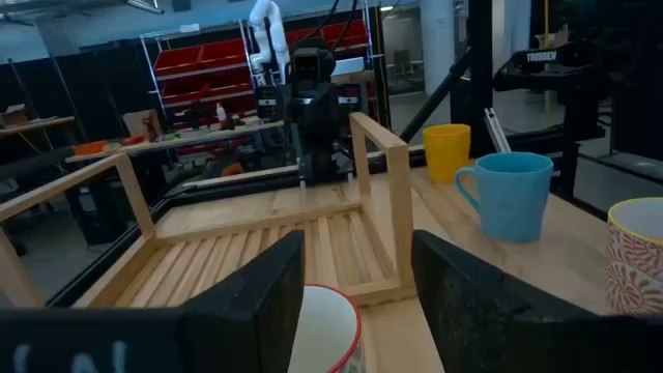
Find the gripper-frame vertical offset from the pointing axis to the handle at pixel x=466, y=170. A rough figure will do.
8 cm down

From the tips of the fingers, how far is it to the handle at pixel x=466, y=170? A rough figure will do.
Approximately 40 cm

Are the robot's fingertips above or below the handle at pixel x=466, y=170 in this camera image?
Below

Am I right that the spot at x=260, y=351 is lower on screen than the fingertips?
Yes

